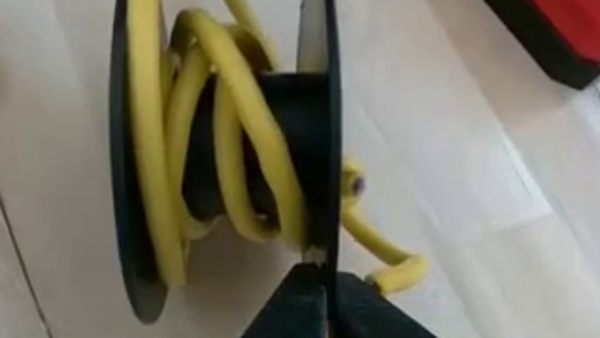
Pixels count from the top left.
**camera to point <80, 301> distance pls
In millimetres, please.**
129 mm

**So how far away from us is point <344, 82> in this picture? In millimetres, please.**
193 mm

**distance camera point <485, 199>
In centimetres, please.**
19.1 cm

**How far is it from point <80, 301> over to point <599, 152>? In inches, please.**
7.3 in

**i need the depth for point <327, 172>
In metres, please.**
0.107 m

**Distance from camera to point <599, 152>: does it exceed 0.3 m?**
No

